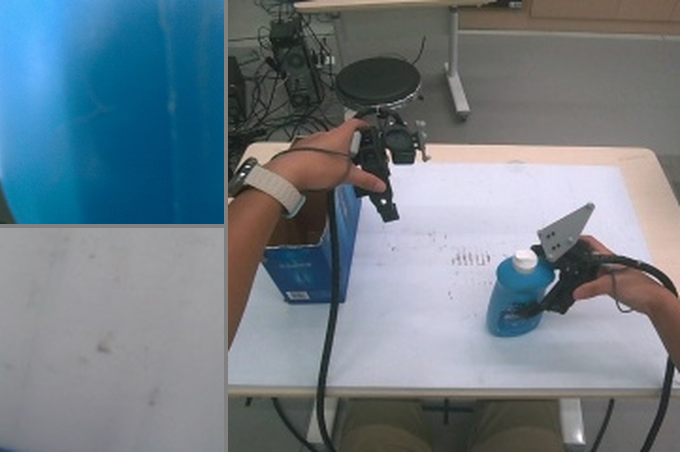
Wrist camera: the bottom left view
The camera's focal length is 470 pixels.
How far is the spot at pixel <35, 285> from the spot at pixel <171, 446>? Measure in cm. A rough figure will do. 12 centimetres.
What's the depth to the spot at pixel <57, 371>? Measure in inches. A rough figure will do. 11 inches.
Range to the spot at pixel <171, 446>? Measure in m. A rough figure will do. 0.27 metres.
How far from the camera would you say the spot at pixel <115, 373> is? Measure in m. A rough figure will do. 0.27 metres.
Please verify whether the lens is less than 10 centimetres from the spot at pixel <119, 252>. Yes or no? No.
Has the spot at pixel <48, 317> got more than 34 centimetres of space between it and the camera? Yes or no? No.
